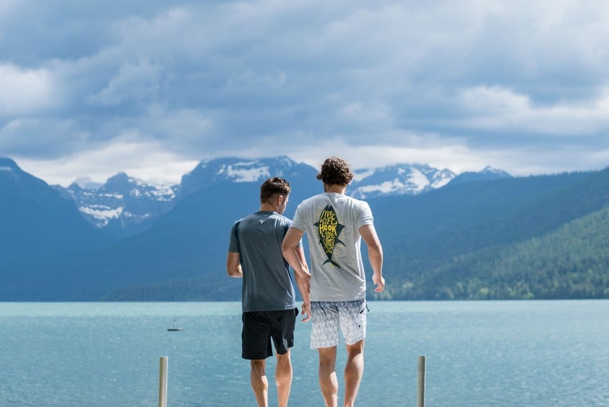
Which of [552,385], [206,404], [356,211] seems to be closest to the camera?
[356,211]

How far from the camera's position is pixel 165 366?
11396 millimetres

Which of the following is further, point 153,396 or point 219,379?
point 219,379

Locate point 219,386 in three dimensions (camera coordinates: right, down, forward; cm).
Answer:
(-356, 761, 3831)

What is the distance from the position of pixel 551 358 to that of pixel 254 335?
46.3 metres

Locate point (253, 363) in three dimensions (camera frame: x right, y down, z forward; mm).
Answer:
(-584, 1839, 10609)

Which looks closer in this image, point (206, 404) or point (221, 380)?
point (206, 404)

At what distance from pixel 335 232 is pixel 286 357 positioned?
5.36ft

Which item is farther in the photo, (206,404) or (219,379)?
(219,379)

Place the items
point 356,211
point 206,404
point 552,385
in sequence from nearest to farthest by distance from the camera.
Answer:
point 356,211 → point 206,404 → point 552,385

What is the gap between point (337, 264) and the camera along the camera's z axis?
9771 mm

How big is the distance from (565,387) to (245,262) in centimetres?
3081

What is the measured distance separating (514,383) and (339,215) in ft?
104

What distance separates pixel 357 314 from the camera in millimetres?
9799

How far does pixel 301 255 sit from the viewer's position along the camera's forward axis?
9.95 metres

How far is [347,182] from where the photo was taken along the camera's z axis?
9787 mm

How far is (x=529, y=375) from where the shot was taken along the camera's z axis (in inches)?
1698

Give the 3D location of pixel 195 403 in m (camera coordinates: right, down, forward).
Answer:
(-3.88, 7.09, 32.65)

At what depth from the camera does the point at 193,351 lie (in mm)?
60862

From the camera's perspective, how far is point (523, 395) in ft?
115

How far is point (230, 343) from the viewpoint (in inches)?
2826

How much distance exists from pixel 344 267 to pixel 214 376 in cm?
3422

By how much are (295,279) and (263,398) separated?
1392mm
